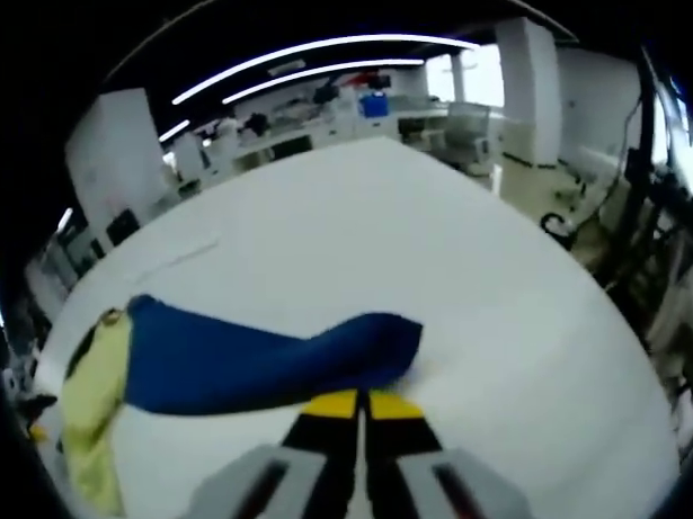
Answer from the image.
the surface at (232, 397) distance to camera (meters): 0.135
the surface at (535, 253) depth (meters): 0.194
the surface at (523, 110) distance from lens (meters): 2.320
